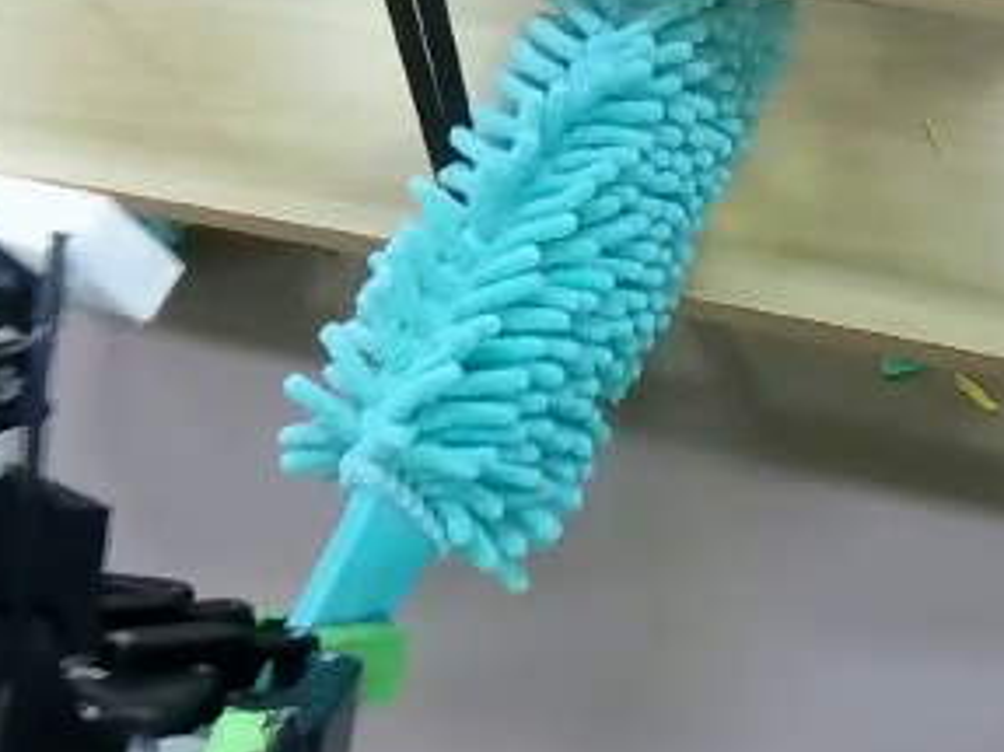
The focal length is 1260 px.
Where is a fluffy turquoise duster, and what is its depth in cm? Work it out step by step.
Pixel: (519, 302)
Opposite edges: (396, 236), (640, 358)
Span in the image = √((640 - 396)² + (358 - 236)²) = 273 px
True span ≈ 8.5 cm
Distance = focal length × true span / span in the image = 1260 × 8.5 / 273 = 39.2 cm
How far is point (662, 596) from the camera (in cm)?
61.7
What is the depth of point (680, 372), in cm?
68.4
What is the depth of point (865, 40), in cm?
59.1
